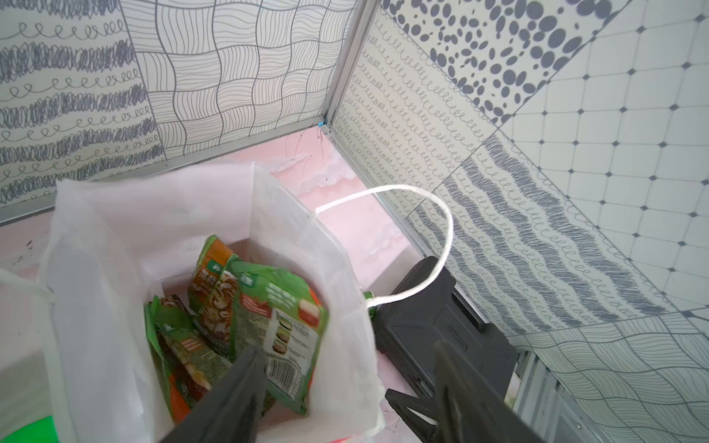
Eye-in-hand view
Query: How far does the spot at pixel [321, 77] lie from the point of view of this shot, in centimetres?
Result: It's about 57.7 centimetres away.
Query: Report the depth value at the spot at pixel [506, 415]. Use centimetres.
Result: Somewhere near 6.1 centimetres.
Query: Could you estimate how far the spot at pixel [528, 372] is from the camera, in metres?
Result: 0.526 metres from the camera.
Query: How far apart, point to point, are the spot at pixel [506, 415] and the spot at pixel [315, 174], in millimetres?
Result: About 531 millimetres apart.
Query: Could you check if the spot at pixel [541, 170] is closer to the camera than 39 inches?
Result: Yes.
